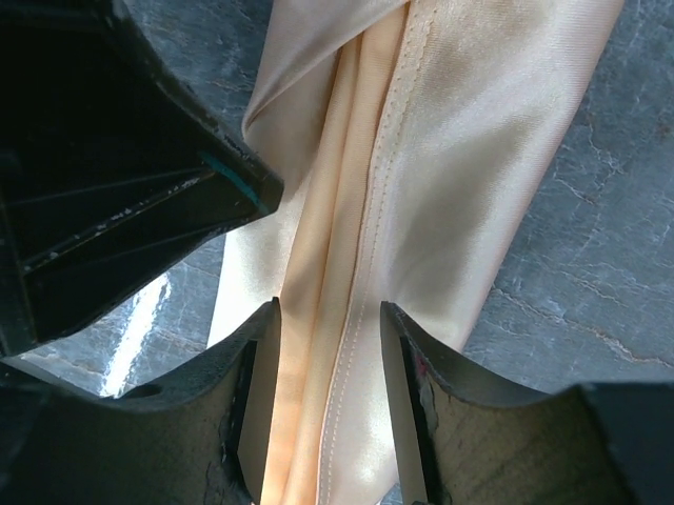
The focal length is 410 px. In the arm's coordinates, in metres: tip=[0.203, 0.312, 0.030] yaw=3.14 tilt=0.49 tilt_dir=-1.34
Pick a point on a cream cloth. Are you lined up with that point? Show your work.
Cream cloth: at (411, 123)
Spot straight below the gripper: (330, 308)
Offset right in the picture ≈ 0.026 m
Offset up in the picture ≈ 0.064 m
Picture right, in the arm's axes = (cos(yaw), sin(yaw)) = (cos(3.14), sin(3.14)) = (-1.000, 0.002)
Picture up, in the arm's axes = (-sin(yaw), cos(yaw)) = (-0.002, -1.000)
Move = offset right · picture right + offset up · picture up = 0.026 · (-1.000, 0.002) + 0.064 · (-0.002, -1.000) = (-0.026, -0.064) m
Target = tip + move = (0.203, 0.312) + (-0.026, -0.064) = (0.177, 0.248) m
Distance to move = √((-0.026)² + (-0.064)²) = 0.069 m
Lined up (within 0.02 m)? 0.069 ≥ 0.02, so no
